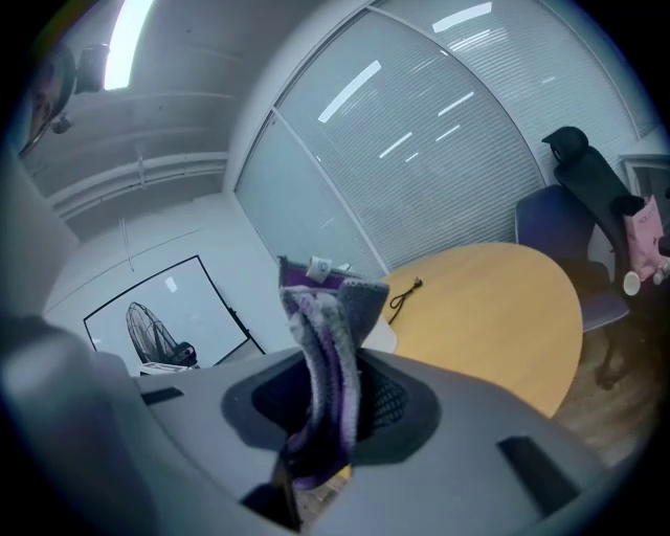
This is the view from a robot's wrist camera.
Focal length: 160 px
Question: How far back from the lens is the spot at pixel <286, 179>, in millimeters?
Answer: 1186 millimeters

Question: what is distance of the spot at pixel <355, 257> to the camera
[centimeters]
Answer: 116.1 centimeters

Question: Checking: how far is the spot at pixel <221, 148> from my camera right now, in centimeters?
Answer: 145.4 centimeters

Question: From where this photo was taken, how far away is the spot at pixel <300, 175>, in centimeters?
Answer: 110.3 centimeters

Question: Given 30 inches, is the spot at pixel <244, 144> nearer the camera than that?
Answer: no

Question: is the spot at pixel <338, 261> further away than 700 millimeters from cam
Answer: yes

